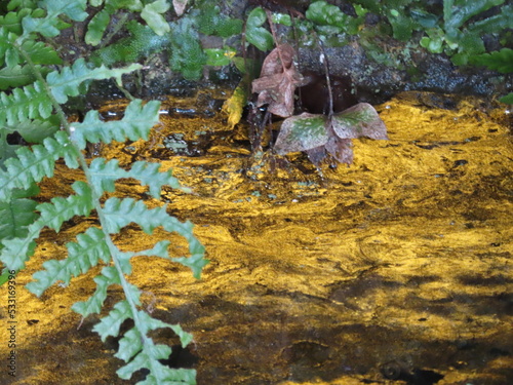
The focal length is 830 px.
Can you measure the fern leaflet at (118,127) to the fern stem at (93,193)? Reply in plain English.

About 3.7 cm apart.

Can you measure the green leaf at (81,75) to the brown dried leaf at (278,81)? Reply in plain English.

About 11.4 cm apart.

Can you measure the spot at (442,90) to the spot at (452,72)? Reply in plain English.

About 1.3 cm apart.

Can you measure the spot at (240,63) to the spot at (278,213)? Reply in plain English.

About 13.1 cm apart.

